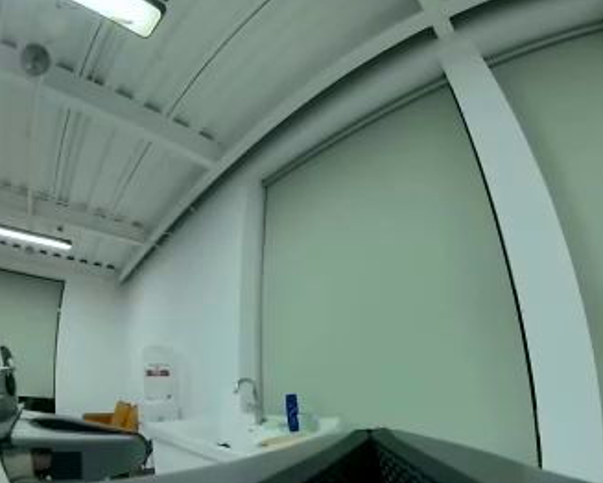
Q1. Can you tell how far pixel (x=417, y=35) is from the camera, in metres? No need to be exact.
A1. approx. 1.46m

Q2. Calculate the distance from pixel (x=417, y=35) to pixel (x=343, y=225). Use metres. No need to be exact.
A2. approx. 1.26m

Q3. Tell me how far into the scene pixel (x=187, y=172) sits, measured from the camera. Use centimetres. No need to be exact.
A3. approx. 267cm

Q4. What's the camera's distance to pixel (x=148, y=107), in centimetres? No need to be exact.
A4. approx. 201cm

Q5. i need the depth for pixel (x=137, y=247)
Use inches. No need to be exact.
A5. approx. 154in

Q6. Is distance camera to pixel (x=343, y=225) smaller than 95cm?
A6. no

